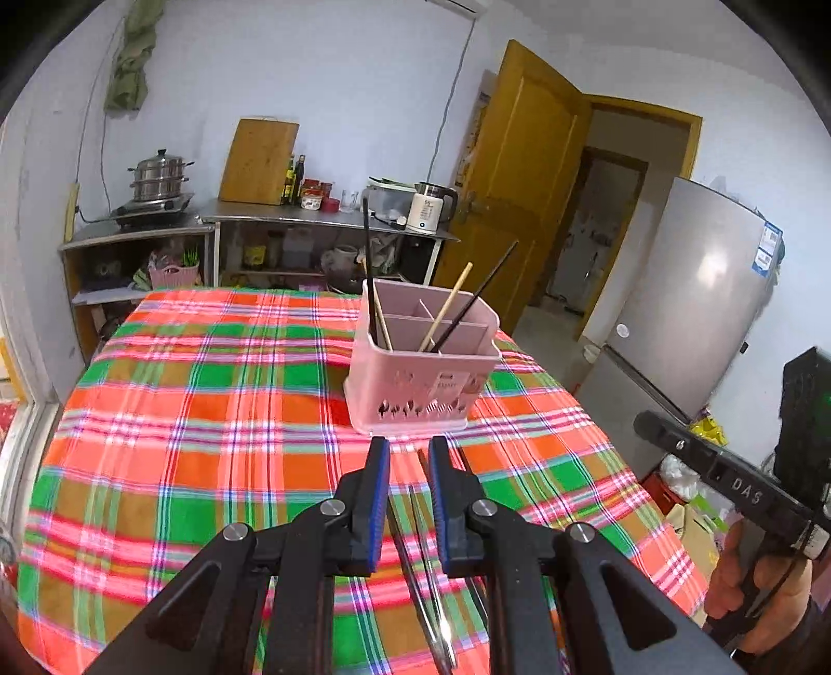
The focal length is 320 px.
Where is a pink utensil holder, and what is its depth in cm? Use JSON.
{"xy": [424, 359], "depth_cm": 30.5}
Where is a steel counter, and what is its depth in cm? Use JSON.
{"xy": [322, 218], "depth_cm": 122.6}
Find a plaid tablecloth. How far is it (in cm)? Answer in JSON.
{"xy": [208, 416], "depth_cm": 28.9}
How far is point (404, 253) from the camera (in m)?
1.803
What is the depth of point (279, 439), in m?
0.300
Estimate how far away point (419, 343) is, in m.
0.347
